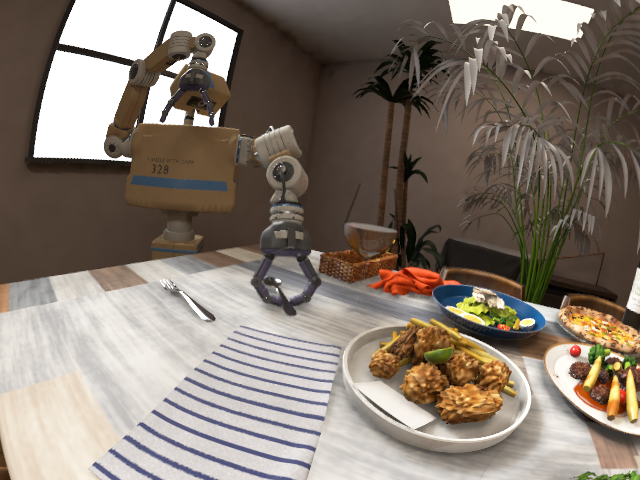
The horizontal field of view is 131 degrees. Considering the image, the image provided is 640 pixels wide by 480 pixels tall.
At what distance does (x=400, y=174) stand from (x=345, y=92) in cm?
226.3

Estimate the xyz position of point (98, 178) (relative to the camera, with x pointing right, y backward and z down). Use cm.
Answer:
(-145.4, -140.1, -40.4)

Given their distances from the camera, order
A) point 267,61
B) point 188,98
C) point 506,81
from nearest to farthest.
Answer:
point 188,98 < point 506,81 < point 267,61

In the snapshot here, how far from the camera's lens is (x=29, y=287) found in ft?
1.00

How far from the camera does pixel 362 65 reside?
2.99 metres

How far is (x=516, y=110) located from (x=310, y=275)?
304.0 cm

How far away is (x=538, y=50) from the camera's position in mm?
1639

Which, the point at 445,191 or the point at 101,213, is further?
the point at 445,191

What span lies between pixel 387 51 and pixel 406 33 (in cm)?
48.4

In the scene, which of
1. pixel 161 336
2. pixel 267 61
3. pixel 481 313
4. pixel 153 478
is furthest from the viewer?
pixel 267 61

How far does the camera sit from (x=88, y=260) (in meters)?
1.43

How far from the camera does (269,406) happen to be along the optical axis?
235mm

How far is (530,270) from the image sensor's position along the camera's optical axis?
1.11 m

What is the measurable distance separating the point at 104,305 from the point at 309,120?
3.42 metres

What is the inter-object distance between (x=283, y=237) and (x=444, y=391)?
333 millimetres

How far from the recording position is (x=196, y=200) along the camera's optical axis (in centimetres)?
87.7

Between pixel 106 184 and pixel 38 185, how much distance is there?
49.8 cm

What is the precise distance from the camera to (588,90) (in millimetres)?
1693

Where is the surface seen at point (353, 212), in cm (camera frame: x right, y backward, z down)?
(39.3, -325.4, -32.3)

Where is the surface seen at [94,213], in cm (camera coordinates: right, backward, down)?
(-149.4, -142.5, -17.6)

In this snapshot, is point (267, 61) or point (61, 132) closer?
point (61, 132)

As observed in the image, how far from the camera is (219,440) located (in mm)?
180

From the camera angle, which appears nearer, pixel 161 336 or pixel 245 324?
pixel 161 336
